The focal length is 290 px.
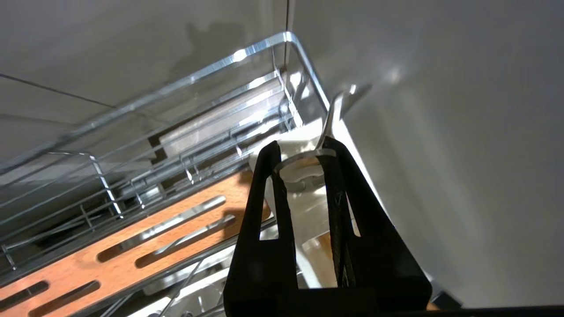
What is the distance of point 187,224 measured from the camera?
0.22 m

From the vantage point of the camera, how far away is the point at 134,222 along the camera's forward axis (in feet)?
0.74

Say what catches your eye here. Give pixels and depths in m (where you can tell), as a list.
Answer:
- dish rack (185, 81)
- spoon (331, 116)
- white utensil cup (303, 207)
- wooden slotted strip (131, 246): 0.223 m

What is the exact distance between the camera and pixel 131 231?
22.3 centimetres

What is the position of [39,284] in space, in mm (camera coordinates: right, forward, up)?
(-192, 227, -98)

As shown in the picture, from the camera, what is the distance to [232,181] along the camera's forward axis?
8.58 inches

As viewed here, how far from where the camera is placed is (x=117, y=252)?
22.4 cm

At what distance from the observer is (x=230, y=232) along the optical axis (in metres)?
0.22

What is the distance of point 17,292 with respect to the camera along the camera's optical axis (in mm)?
225

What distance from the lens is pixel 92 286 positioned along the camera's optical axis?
0.23 meters
